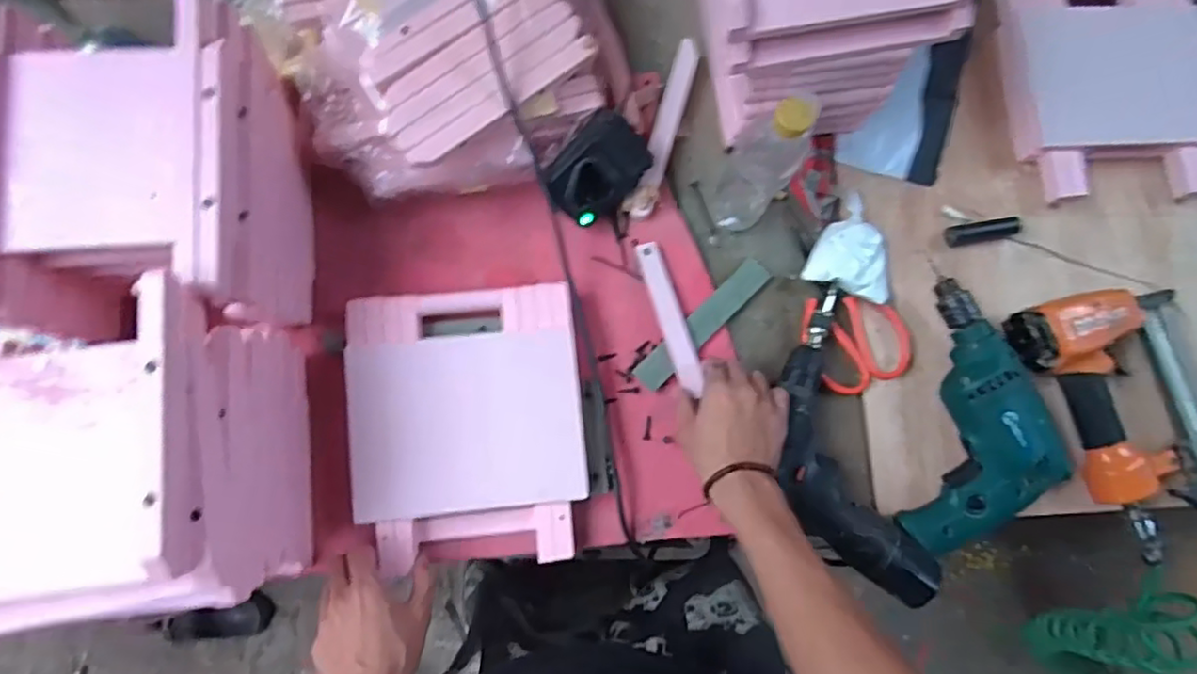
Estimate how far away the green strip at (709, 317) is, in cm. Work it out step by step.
Edges: (640, 384), (763, 266)
Actual size: about 17.0 cm
Size in the image = sqrt((763 - 640)^2 + (384 - 266)^2) = 170 px
Focal length: about 640 px
Depth = focal length * actual size / size in the image = 640 * 17.0 / 170 = 64.0 cm
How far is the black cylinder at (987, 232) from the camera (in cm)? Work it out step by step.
Edges: (943, 238), (1022, 224)
Actual size: about 8.3 cm
Size in the image = sqrt((1022 - 943)^2 + (238 - 224)^2) = 80 px
Depth = focal length * actual size / size in the image = 640 * 8.3 / 80 = 66.4 cm
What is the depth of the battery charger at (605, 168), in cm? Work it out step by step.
Edges: (633, 128), (564, 212)
Actual size: about 10.8 cm
Size in the image = sqrt((633 - 564)^2 + (212 - 128)^2) = 109 px
Depth = focal length * actual size / size in the image = 640 * 10.8 / 109 = 63.4 cm
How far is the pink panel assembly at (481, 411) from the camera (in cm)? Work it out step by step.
Edges: (399, 296), (399, 577)
Actual size: about 26.0 cm
Size in the image = 577 - 296 = 281 px
Depth = focal length * actual size / size in the image = 640 * 26.0 / 281 = 59.2 cm
